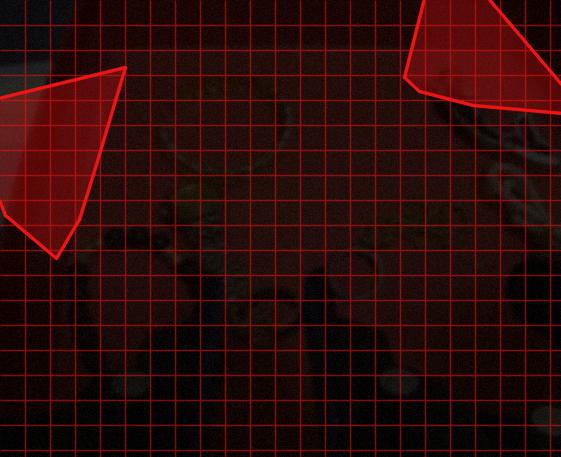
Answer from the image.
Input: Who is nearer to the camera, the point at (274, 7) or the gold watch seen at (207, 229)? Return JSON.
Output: {"value": "gold watch seen at (207, 229)"}
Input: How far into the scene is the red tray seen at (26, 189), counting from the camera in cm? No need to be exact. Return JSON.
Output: {"value_cm": 13}
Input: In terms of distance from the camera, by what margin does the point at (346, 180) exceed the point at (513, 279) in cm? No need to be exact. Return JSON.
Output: {"value_cm": 8}
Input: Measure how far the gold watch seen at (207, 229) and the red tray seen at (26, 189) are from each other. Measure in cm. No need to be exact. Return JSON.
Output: {"value_cm": 6}
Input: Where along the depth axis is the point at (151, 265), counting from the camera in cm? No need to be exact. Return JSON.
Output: {"value_cm": 17}
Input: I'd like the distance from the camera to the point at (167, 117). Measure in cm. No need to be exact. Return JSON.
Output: {"value_cm": 21}
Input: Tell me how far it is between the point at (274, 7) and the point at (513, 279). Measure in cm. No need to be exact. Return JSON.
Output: {"value_cm": 17}
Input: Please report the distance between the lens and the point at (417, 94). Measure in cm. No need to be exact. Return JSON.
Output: {"value_cm": 23}
